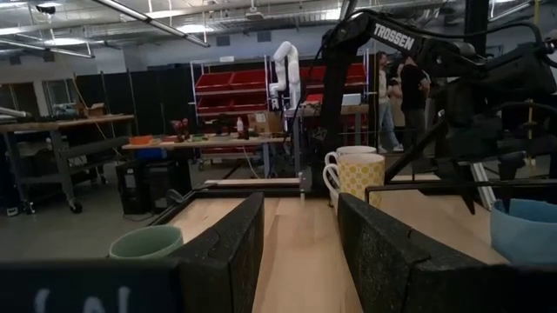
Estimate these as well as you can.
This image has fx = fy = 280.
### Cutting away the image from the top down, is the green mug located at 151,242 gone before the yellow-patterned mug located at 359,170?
no

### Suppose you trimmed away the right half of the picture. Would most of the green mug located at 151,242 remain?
yes

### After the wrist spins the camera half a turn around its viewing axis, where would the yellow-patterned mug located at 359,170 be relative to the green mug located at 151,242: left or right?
left

